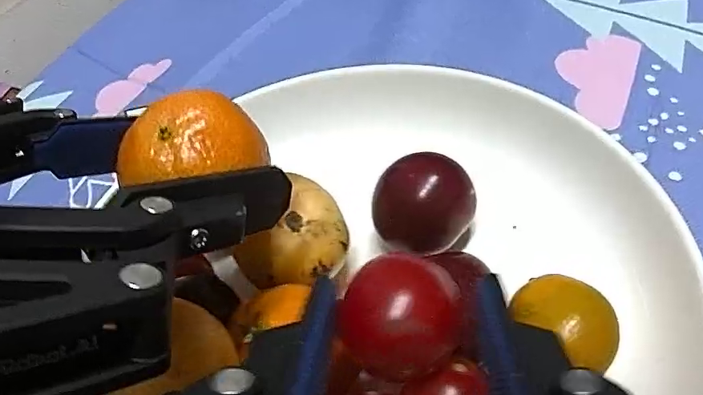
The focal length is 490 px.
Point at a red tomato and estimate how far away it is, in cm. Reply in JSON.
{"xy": [401, 318], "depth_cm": 10.5}
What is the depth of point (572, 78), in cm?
26.4
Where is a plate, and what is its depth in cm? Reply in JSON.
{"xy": [572, 162], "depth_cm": 19.0}
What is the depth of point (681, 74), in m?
0.257
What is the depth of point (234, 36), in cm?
35.5
